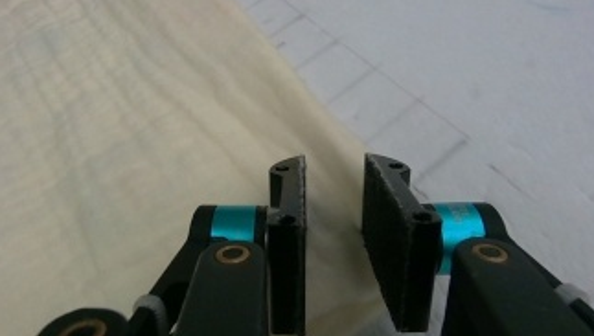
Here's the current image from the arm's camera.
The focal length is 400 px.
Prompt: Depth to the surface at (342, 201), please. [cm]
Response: 10.0 centimetres

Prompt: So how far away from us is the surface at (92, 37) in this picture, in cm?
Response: 16.6 centimetres

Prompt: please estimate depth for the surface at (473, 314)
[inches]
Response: 2.4 inches

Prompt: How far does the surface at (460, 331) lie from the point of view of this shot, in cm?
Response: 6.5 centimetres

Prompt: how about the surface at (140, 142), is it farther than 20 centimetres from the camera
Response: No

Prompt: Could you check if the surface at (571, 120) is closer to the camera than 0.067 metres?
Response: No

